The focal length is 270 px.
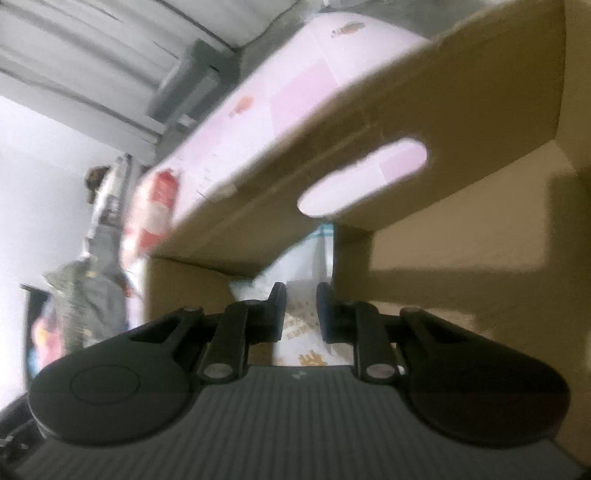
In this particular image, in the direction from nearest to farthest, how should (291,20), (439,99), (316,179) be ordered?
(439,99) → (316,179) → (291,20)

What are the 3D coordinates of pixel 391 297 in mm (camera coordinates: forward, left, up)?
(163, -57, -44)

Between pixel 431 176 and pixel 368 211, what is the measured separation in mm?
44

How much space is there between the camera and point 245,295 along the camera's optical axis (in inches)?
7.61

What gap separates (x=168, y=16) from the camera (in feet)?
4.733

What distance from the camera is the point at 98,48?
1.484m

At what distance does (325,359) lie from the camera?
0.476 feet

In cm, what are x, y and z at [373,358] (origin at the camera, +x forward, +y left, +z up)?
(6.2, -1.8, -3.3)

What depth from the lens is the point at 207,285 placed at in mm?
190

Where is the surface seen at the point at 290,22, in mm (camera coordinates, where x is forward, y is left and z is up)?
(1473, 72, 1369)

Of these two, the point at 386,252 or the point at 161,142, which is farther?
the point at 161,142

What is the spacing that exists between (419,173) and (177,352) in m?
0.140

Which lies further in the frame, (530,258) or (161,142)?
(161,142)

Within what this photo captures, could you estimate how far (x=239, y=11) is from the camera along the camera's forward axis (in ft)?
4.959

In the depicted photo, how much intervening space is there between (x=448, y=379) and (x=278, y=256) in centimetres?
15.1

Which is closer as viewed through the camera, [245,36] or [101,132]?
[245,36]

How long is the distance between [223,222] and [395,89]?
0.112m

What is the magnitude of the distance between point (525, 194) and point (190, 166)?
424mm

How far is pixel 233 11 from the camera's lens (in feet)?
4.943

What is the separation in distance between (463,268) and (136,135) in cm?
314.1

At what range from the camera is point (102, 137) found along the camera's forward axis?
7.089 ft

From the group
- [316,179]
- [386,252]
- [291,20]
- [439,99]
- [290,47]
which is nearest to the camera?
[439,99]

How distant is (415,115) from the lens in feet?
0.348
